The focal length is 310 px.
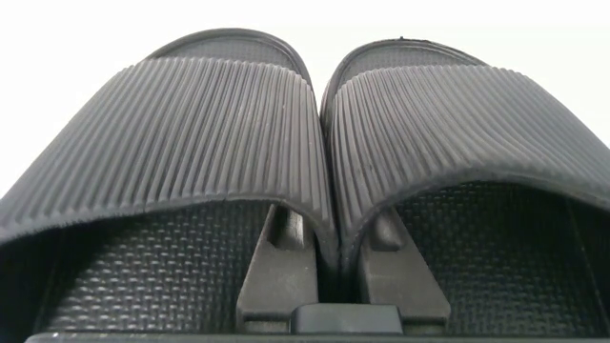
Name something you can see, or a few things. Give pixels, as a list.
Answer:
- straps (199,124)

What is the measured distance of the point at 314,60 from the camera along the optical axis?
0.921 ft
